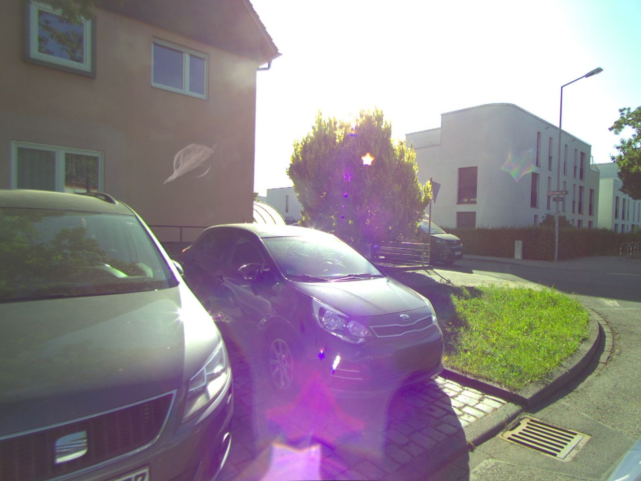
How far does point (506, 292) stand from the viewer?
840 centimetres

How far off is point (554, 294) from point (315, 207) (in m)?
6.37

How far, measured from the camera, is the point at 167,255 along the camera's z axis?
300cm

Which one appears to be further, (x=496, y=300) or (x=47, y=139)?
(x=47, y=139)

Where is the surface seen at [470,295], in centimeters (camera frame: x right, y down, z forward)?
(312, 110, 815)

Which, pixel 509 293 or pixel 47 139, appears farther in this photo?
pixel 47 139

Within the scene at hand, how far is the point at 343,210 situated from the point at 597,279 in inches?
311

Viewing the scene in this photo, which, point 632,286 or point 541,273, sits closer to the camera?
point 632,286

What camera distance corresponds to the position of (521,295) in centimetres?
800

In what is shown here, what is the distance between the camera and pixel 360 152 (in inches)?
452

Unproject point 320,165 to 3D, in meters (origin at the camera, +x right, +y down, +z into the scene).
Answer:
(0.01, -2.11, 11.54)

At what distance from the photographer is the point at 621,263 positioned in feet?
56.5

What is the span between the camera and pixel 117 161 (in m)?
10.3

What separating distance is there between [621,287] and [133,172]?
13215 millimetres

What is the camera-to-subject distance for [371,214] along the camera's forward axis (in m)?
12.7

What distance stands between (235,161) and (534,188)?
2262 cm

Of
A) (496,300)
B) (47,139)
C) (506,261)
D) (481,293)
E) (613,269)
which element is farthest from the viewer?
(506,261)

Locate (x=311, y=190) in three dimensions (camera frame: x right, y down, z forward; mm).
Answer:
(-272, -1479, 12332)

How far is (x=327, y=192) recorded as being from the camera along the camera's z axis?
11.4 meters

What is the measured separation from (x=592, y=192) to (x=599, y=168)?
2974 millimetres

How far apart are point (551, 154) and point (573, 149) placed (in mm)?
4902

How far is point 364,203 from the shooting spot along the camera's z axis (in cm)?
1261

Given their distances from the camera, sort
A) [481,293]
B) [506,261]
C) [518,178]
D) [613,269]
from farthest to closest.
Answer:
[518,178] > [506,261] > [613,269] > [481,293]
